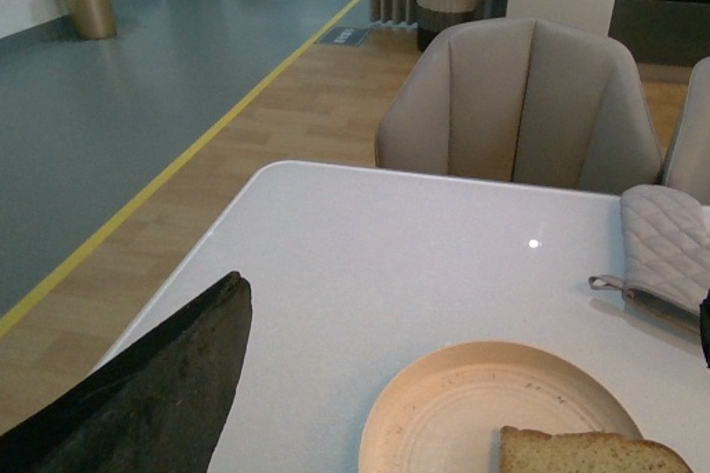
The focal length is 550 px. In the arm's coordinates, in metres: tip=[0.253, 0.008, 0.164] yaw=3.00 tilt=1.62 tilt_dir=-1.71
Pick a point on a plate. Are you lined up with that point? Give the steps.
Plate: pixel (437, 422)
Going straight down, the gripper lands: below the picture
Offset right in the picture ≈ 0.014 m
Offset up in the picture ≈ 0.238 m
Picture right, in the arm's axes = (cos(yaw), sin(yaw)) = (cos(3.00), sin(3.00)) = (-0.990, 0.141)
Picture up, in the arm's axes = (-sin(yaw), cos(yaw)) = (-0.141, -0.990)
Move = offset right × picture right + offset up × picture up = 0.014 × (-0.990, 0.141) + 0.238 × (-0.141, -0.990) = (-0.047, -0.234) m
New position = tip + move = (0.253, 0.008) + (-0.047, -0.234) = (0.206, -0.226) m
Distance to move = √((-0.047)² + (-0.234)²) = 0.239 m
Lined up (within 0.02 m)? 0.239 ≥ 0.02, so no
